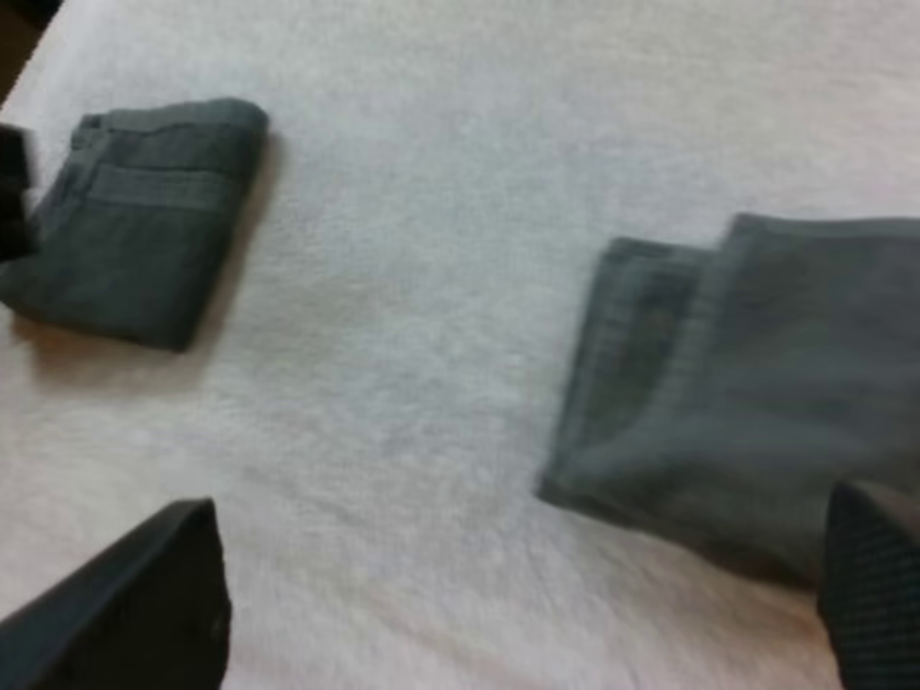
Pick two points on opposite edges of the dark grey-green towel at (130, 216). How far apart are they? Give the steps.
Physical size ≈ 15.3 cm
Edges: (86, 331), (174, 105)
Apparent size = √((174 - 86)² + (331 - 105)²) = 243 px
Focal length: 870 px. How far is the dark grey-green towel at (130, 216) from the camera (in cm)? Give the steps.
Distance = focal length · physical size / apparent size = 870 · 15.3 / 243 = 54.8 cm
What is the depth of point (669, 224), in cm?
44.9
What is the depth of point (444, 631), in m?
0.420
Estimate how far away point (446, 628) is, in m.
0.420
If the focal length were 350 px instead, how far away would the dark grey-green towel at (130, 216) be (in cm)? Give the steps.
Distance = focal length · physical size / apparent size = 350 · 15.3 / 243 = 22.0 cm
